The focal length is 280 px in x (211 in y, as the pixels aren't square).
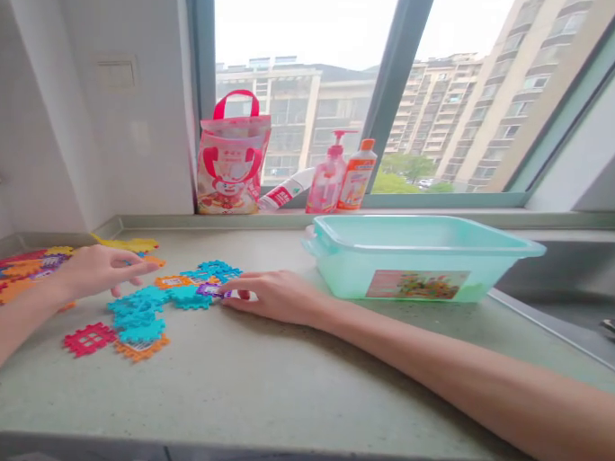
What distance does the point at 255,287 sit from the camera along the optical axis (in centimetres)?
34.8

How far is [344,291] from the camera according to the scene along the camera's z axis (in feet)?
1.446

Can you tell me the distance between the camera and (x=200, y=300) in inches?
14.53

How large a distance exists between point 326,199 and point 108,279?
60.8 cm

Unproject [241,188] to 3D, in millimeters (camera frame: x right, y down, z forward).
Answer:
(-156, -133, 669)

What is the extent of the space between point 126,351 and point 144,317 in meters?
0.060

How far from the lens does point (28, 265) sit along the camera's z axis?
350 millimetres

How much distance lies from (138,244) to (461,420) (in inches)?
22.49

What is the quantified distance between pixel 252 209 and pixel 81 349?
1.898 feet

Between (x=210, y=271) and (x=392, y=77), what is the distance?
0.719 m

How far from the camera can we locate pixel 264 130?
681 millimetres

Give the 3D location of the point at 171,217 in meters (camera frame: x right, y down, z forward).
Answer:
(-0.356, -0.055, 0.690)

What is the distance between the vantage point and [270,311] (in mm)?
350

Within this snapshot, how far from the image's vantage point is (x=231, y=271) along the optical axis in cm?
48.3

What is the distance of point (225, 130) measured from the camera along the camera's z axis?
0.663 meters

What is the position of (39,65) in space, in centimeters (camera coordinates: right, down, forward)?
(-41.8, -35.8, 36.8)

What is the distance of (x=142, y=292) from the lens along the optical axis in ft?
1.162

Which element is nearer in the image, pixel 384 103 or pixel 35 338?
pixel 35 338

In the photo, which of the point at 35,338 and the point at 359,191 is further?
the point at 359,191

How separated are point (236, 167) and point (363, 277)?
395 millimetres
